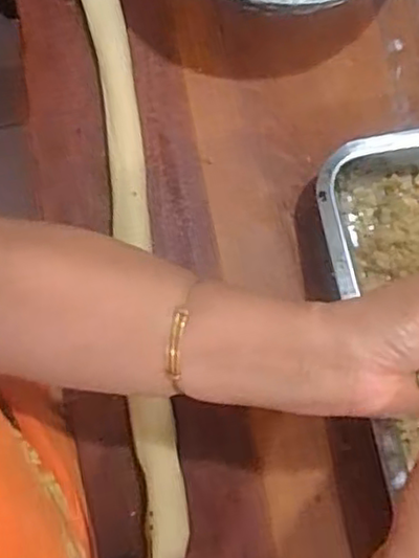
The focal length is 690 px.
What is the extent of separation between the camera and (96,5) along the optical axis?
0.528m

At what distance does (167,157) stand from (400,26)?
0.694ft

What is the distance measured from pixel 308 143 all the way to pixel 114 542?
1.027 feet

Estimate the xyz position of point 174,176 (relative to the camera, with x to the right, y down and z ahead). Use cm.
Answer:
(-2.6, -7.7, 51.0)

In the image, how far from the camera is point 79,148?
1.657 feet

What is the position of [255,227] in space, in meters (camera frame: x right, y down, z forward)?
(0.034, -0.039, 0.507)

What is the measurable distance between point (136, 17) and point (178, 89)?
69 millimetres

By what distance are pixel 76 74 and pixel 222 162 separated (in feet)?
0.433

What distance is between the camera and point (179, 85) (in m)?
0.517

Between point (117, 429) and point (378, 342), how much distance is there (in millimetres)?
216

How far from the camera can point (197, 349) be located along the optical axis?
0.365 m

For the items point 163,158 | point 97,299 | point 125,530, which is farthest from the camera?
point 163,158

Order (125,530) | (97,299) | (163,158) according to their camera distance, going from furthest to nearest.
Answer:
(163,158) → (125,530) → (97,299)

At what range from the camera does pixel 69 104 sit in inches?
20.29

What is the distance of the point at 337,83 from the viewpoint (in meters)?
0.519

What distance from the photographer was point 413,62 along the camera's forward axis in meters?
0.524

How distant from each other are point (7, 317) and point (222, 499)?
198mm

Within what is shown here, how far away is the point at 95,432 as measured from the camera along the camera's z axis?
479 mm

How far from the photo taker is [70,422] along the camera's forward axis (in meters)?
0.485

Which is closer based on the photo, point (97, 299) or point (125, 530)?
point (97, 299)

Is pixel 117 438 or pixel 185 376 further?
pixel 117 438

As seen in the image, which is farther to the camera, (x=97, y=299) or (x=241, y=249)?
(x=241, y=249)

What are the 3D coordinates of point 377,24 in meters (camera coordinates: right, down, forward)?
(0.132, -0.200, 0.523)
